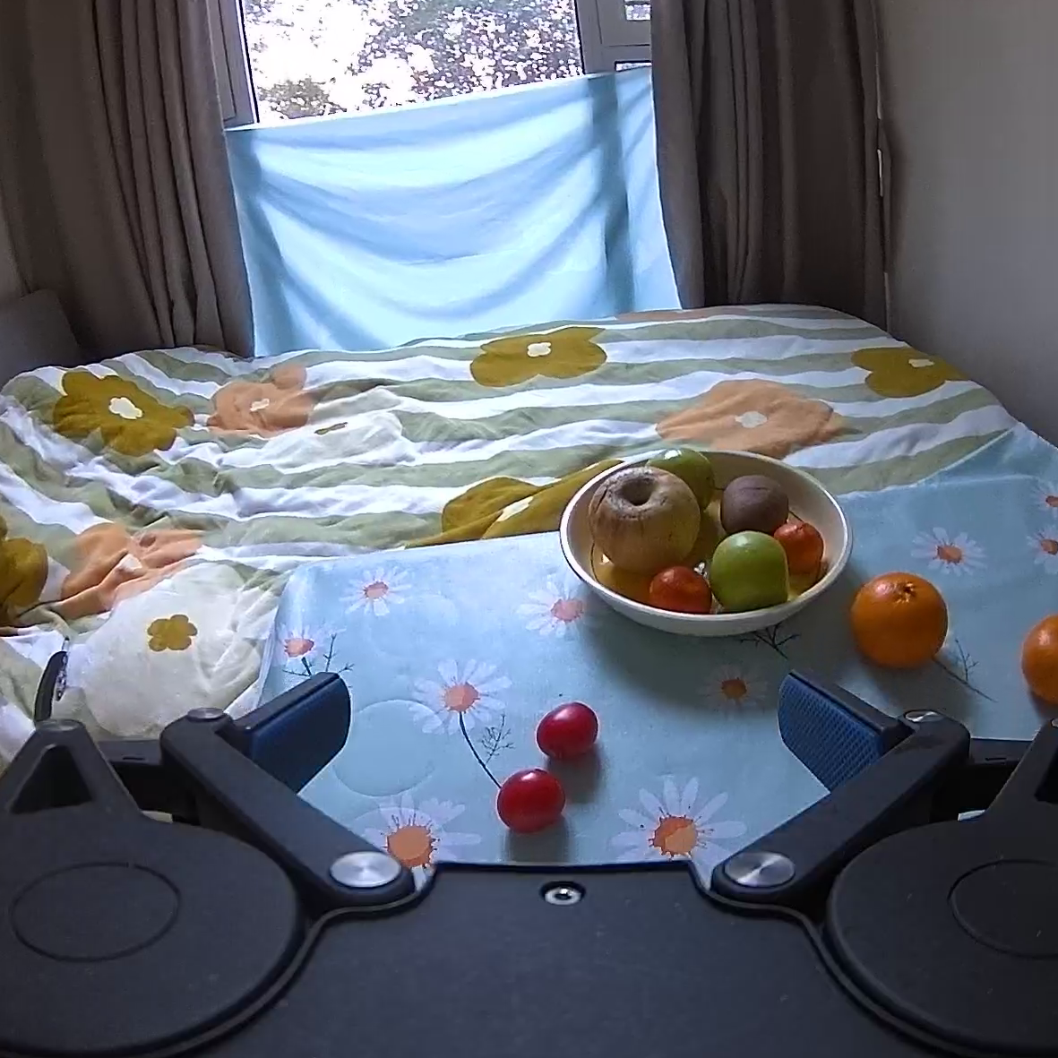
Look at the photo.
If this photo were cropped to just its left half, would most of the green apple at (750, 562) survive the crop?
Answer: no
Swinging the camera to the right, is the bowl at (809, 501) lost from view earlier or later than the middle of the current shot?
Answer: later
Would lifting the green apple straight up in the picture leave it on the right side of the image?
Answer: yes
